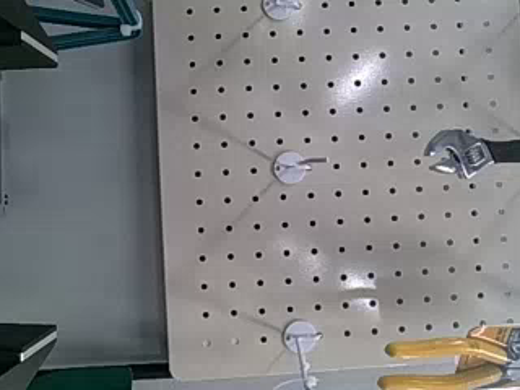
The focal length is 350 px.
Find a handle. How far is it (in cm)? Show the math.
Location: (436, 346)
Opposite edges: (389, 345), (506, 353)
Size in pixels = √((506 - 389)² + (353 - 345)²) = 117 px
True size ≈ 9.4 cm
Depth = focal length · true size / size in pixels = 350 · 9.4 / 117 = 28.1 cm
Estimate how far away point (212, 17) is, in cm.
37.0
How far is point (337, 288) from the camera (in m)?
0.363
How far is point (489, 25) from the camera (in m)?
0.372
